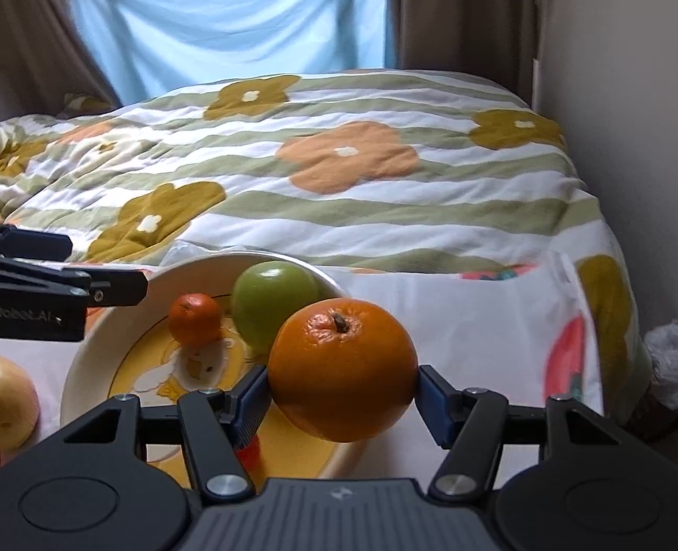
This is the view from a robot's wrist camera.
The nearer to the camera, of the spot at pixel <492, 420> and the cream cartoon-printed bowl at <90, 355>, is the spot at pixel <492, 420>.
The nearer to the camera, of the large round orange at <341, 369> and the spot at pixel <341, 511>, is the spot at pixel <341, 511>.
The nearer to the camera, of the spot at pixel <79, 69> and the spot at pixel <362, 244>, is the spot at pixel <362, 244>.
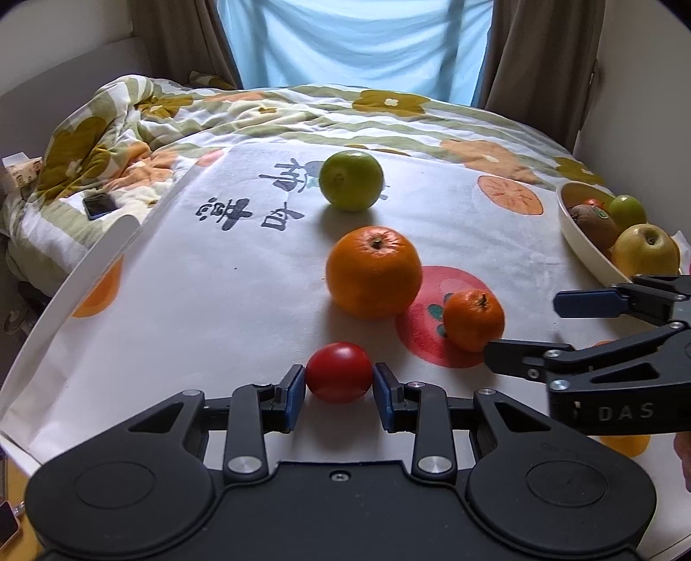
The nearer to the camera, of the white printed cloth at <215, 302> and the small red tomato at <339, 372>, is the small red tomato.
The nearer to the camera, of the spot at pixel <348, 195> and the spot at pixel <394, 323>, is the spot at pixel <394, 323>.
The nearer to the camera, of the spot at pixel <242, 441> and the spot at pixel <142, 65>, is the spot at pixel <242, 441>.
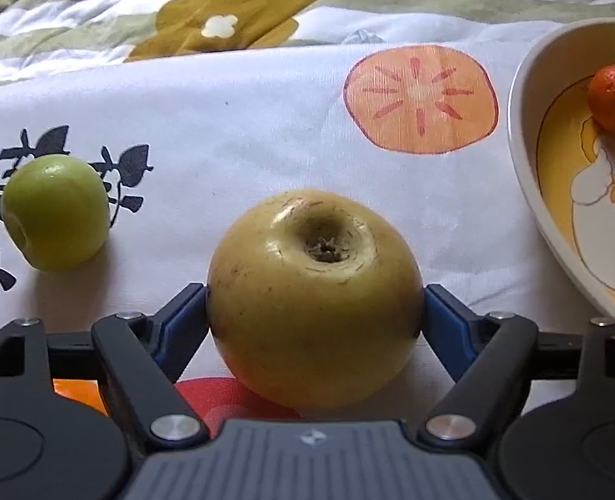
The nearer to the camera, of the spot at pixel <92, 100> and the yellow apple at <315, 289>, is the yellow apple at <315, 289>.
The nearer to the camera, of the spot at pixel <39, 109> and the green fruit at <56, 212>, is the green fruit at <56, 212>.
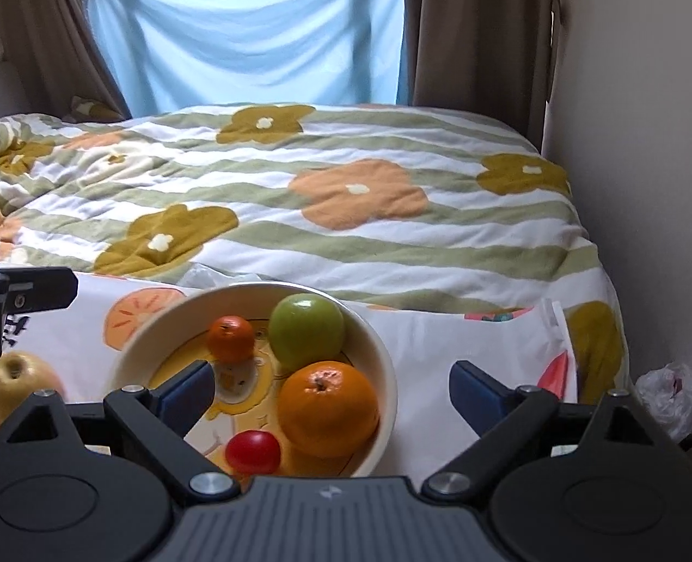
The nearer to the camera, of the red tomato at <253, 452> and the wall at <661, 153>, is the red tomato.
The nearer to the camera, of the cream bowl at <381, 354> and the striped flower quilt at <324, 197>, is the cream bowl.
